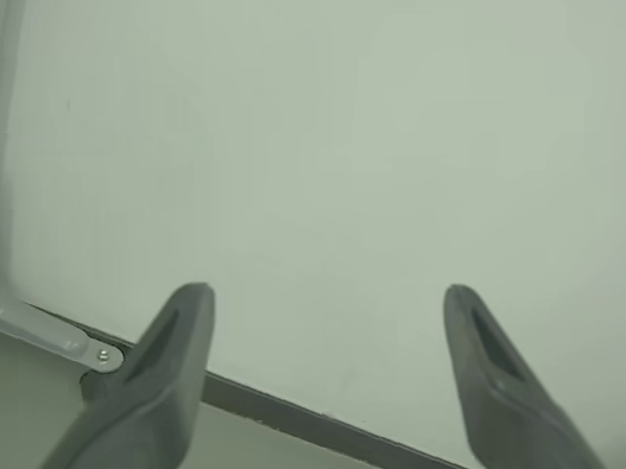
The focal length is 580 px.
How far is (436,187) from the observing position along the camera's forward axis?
1.920ft

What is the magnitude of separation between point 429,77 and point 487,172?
11.1cm

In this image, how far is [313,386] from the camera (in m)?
0.707

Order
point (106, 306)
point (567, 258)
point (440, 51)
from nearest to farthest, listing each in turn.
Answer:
point (440, 51)
point (567, 258)
point (106, 306)

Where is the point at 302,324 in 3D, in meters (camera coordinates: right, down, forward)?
(-0.012, 0.109, 0.672)

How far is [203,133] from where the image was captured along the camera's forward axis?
1.940 ft

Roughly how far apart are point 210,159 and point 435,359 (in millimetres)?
345

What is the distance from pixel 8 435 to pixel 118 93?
0.380 metres

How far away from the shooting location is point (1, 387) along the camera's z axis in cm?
64.1

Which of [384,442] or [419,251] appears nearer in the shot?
[419,251]

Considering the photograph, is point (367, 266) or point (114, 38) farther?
point (367, 266)

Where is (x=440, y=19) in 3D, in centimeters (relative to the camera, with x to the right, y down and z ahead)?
(11.4, -19.1, 52.3)

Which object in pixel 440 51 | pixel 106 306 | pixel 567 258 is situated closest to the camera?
pixel 440 51

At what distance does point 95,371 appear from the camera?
0.652m

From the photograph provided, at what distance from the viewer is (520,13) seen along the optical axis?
512 millimetres

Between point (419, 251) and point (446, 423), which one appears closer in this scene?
point (419, 251)

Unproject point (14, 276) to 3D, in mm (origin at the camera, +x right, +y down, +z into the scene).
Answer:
(-361, 51, 689)

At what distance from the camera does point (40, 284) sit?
2.264 ft

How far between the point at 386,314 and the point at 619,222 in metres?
0.262

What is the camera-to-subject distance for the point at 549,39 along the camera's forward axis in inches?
20.38

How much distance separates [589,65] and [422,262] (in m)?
0.247

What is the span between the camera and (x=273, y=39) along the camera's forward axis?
0.547 meters

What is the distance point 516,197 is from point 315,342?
11.09 inches
